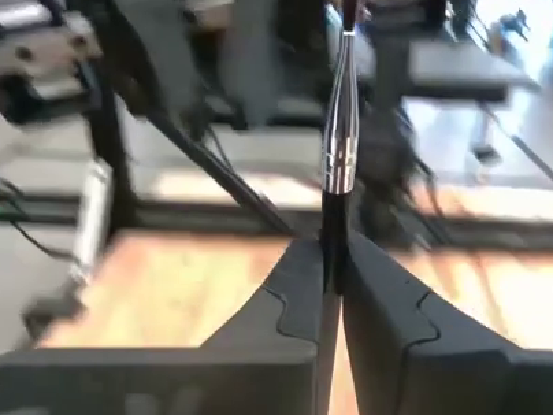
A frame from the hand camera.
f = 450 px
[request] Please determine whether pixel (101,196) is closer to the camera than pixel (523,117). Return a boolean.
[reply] True
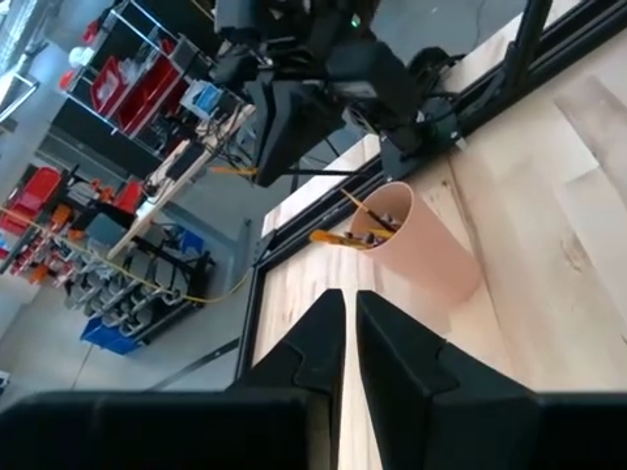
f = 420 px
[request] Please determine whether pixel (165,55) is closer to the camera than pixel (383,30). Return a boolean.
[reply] False
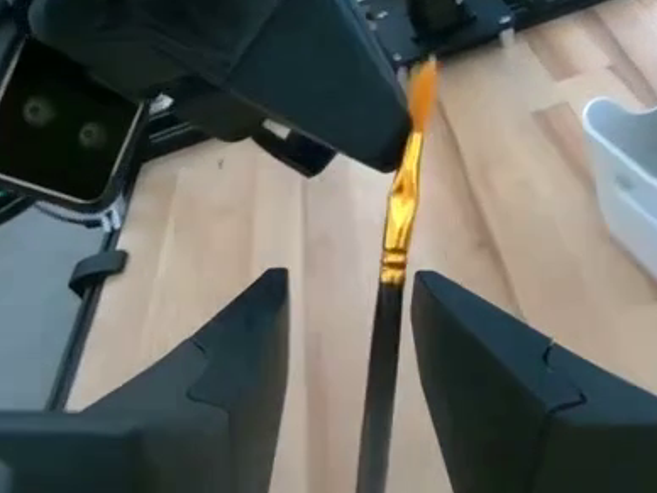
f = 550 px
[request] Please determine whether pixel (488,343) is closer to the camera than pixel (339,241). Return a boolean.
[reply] True
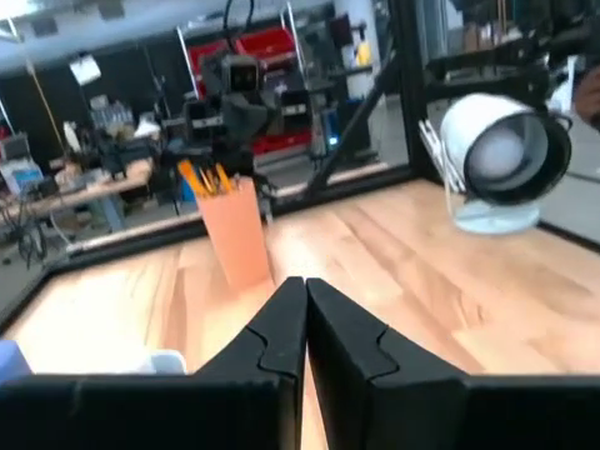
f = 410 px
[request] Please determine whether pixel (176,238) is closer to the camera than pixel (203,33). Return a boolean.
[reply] True
